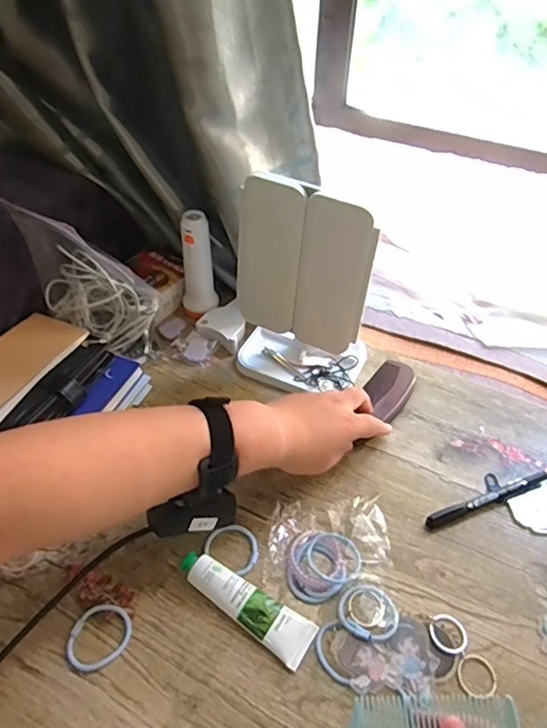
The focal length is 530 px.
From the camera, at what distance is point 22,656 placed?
428mm

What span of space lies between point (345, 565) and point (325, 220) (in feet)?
1.009

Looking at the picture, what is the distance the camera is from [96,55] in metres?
0.574

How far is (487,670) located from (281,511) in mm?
207

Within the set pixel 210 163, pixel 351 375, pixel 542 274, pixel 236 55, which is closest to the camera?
pixel 236 55

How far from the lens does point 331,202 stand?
0.477m

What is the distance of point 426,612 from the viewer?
17.86 inches

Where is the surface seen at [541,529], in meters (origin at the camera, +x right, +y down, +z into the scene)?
(0.255, 0.158, 0.508)

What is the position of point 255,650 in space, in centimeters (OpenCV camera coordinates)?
(-1.4, 22.6, 43.2)

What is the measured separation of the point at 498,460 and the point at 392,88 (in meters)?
0.952

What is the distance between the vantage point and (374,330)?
92.3cm

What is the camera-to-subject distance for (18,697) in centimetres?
41.0

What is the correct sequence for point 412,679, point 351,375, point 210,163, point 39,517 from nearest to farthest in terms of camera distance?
point 39,517 < point 412,679 < point 210,163 < point 351,375

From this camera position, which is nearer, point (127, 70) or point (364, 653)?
point (364, 653)

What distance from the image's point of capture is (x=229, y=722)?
0.400m

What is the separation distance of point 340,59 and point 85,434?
110.0cm

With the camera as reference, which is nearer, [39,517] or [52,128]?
[39,517]

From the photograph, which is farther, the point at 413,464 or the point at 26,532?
the point at 413,464

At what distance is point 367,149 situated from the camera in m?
1.226

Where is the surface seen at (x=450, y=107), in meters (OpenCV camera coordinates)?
(0.404, -0.587, 1.188)

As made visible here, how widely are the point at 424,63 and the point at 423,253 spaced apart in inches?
16.81

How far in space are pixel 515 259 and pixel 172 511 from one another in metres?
0.946

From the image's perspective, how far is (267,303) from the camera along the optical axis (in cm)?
57.4
